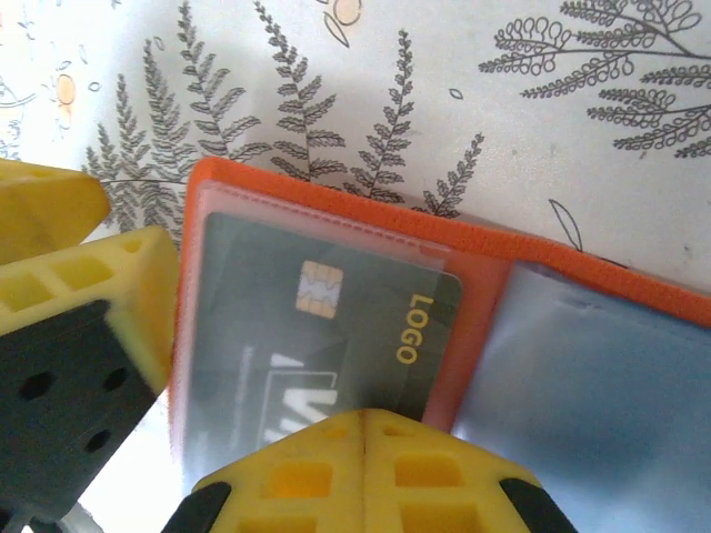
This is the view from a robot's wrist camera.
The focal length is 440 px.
Question: I'd like the distance from the camera to pixel [4, 207].
A. 17.0 centimetres B. 11.4 centimetres C. 7.7 centimetres
Answer: B. 11.4 centimetres

Question: Please determine how far apart pixel [234, 86] and the black credit card near [278, 333] are.
A. 7.1 centimetres B. 11.1 centimetres
Answer: A. 7.1 centimetres

Question: Looking at this photo, what's the depth of pixel [151, 297]?
A. 10.0 centimetres B. 2.7 centimetres C. 5.2 centimetres D. 19.2 centimetres
Answer: A. 10.0 centimetres

Question: How far does the black credit card near [278, 333] lie from the point of view of this shot?
A. 2.9 centimetres B. 9.5 centimetres C. 5.2 centimetres D. 1.6 centimetres
Answer: B. 9.5 centimetres

Question: Camera-to-orange card holder near [484, 333] range?
A. 16.0 centimetres B. 8.6 centimetres
Answer: B. 8.6 centimetres

Question: What's the depth to pixel [171, 156]?
A. 28.4 centimetres B. 58.8 centimetres C. 13.7 centimetres
Answer: C. 13.7 centimetres

